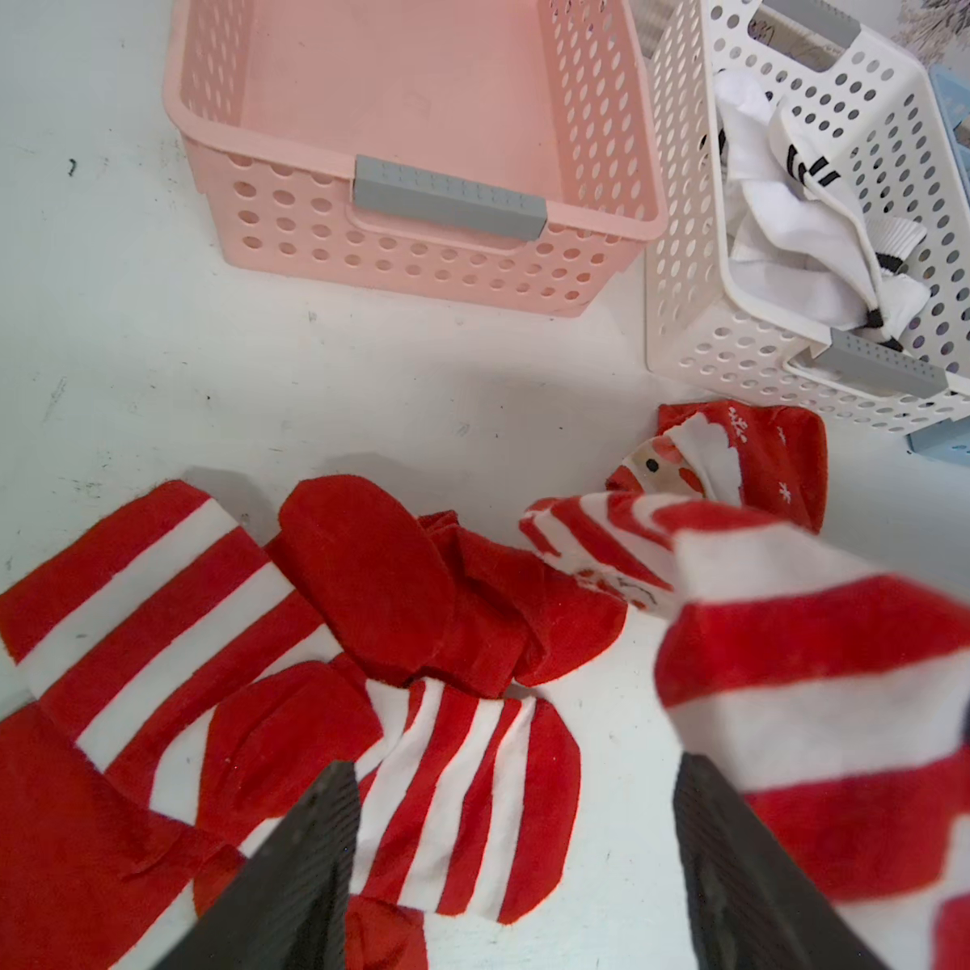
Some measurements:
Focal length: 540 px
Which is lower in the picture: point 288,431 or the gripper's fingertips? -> The gripper's fingertips
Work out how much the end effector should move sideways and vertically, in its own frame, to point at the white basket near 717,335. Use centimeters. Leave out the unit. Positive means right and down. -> 10.5, -2.0
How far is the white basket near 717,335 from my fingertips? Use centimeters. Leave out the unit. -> 25.4
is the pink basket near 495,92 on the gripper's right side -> No
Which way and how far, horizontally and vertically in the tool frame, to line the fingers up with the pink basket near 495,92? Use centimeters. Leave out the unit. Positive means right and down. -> -1.7, -14.0
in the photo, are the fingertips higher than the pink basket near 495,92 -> No
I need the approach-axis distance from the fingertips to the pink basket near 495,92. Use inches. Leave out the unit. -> 14.8
